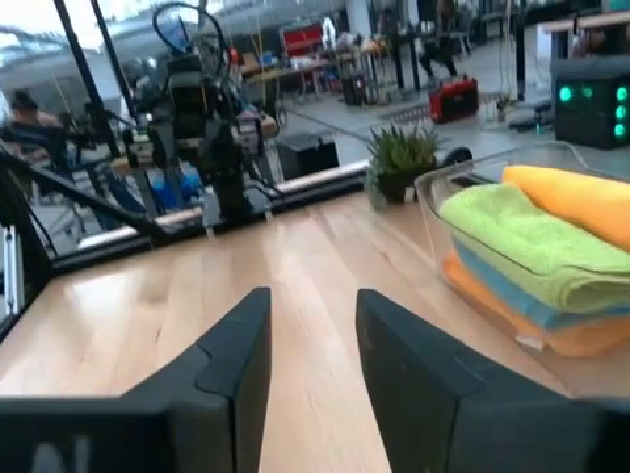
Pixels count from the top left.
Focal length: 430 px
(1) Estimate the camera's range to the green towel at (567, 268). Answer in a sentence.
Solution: In camera coordinates, the green towel at (567, 268) has a depth of 28.5 centimeters.
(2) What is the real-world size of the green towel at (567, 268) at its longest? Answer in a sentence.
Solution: At full length, the green towel at (567, 268) measures close to 17.6 centimeters.
